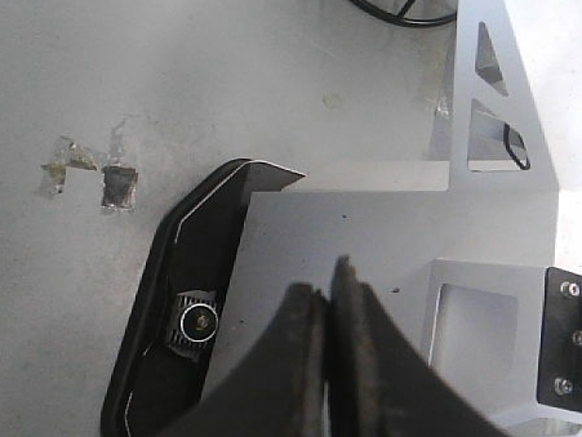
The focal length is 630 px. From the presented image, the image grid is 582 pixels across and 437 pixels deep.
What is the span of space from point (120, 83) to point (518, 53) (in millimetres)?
776

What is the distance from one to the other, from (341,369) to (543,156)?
0.412 metres

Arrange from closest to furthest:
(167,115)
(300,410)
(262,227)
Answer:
(300,410) → (262,227) → (167,115)

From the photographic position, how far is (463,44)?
1.494 feet

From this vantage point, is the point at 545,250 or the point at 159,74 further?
the point at 159,74

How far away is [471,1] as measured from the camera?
0.425 meters

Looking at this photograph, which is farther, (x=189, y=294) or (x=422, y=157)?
(x=422, y=157)

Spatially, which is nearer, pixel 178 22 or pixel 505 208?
pixel 505 208

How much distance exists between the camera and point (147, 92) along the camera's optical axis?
1.069 metres

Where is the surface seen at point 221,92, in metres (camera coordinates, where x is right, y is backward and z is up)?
(-0.123, -1.118, 0.224)

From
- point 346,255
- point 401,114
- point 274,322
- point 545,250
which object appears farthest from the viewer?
point 401,114

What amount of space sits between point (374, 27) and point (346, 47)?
0.278 ft

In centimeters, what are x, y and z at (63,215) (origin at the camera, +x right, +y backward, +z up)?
(-34.4, -99.4, 0.5)

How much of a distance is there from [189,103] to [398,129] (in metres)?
0.417

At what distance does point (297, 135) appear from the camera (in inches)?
45.67

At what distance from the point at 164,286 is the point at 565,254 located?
24.67 inches

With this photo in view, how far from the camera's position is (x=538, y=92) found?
1.429ft

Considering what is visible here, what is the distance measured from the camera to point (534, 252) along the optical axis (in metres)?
0.478

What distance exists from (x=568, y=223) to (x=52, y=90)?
0.822 metres

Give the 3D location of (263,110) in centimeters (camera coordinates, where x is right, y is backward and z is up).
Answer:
(-4.9, -114.4, 19.7)

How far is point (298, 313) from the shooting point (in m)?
0.112

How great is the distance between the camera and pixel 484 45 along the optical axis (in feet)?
1.481

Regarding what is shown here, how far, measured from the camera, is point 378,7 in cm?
127.2
